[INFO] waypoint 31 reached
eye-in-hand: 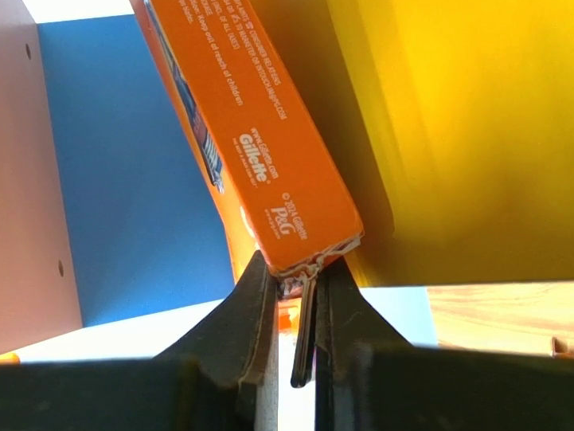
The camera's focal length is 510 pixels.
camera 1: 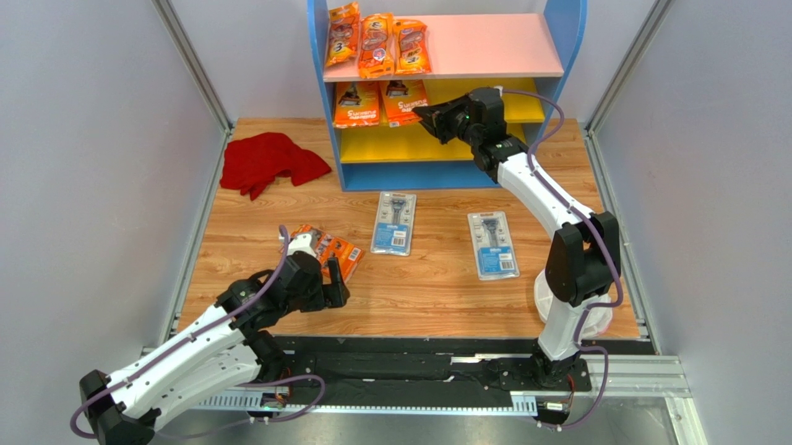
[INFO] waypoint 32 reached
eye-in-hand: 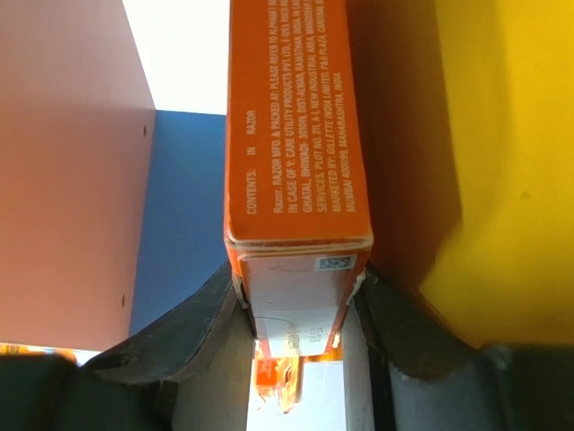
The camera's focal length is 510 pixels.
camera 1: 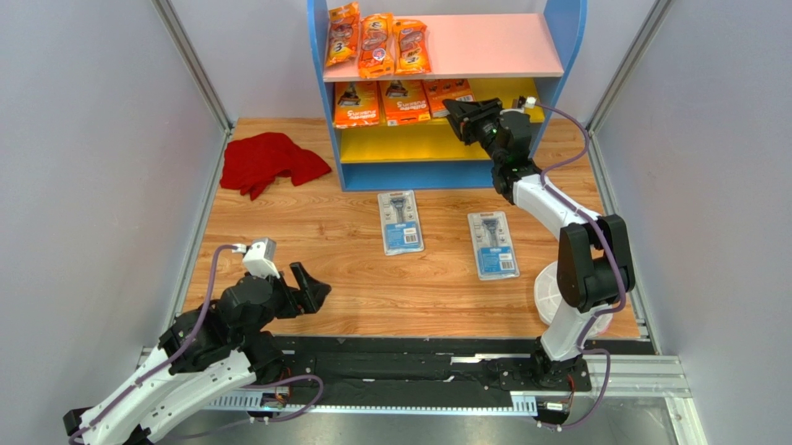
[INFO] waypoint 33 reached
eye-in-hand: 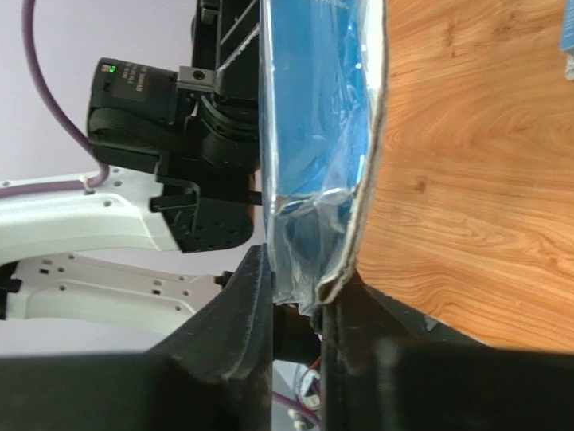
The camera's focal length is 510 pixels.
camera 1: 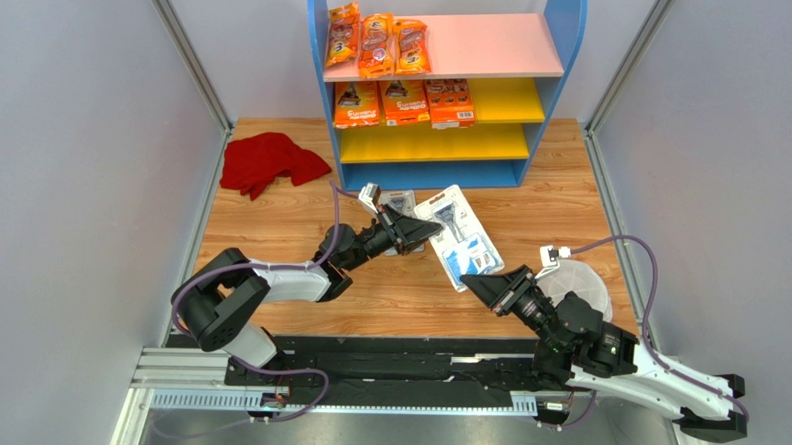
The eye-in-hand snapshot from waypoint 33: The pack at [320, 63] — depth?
Approx. 0.106 metres.
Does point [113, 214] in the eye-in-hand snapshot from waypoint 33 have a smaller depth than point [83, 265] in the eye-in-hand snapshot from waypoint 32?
No.
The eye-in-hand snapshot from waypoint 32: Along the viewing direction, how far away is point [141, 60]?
Approx. 0.409 metres.
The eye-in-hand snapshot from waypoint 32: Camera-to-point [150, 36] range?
Approx. 0.388 metres.
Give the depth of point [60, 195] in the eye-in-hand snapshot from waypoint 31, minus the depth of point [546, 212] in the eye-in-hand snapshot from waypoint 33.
-0.050 metres.
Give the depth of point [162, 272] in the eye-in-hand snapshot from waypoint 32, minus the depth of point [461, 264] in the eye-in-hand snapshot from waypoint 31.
0.303 metres.
